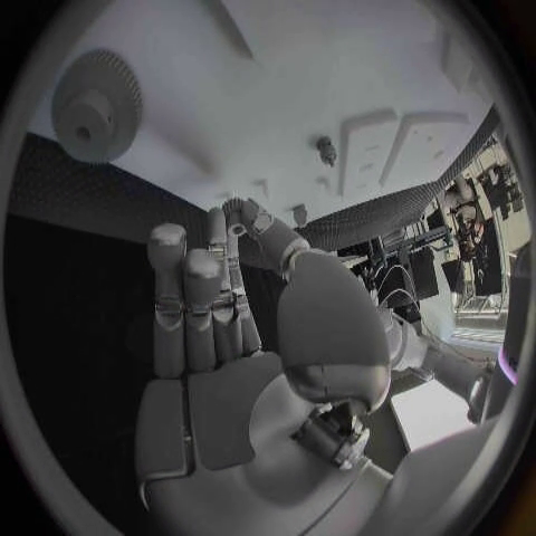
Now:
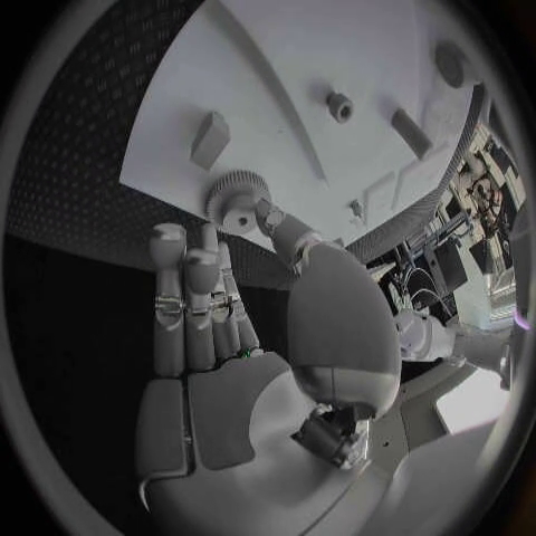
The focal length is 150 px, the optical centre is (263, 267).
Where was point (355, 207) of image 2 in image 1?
[325, 146]
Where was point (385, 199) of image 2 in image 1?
[375, 156]
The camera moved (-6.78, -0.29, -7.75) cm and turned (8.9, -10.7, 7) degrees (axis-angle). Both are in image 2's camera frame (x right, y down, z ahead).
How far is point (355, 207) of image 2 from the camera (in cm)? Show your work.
In image 1: (325, 146)
Lens distortion: too large to triangulate
Estimated depth ≈ 18.3 cm
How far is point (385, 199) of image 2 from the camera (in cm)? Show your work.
In image 1: (375, 156)
Lens distortion: too large to triangulate
Estimated depth ≈ 18.4 cm
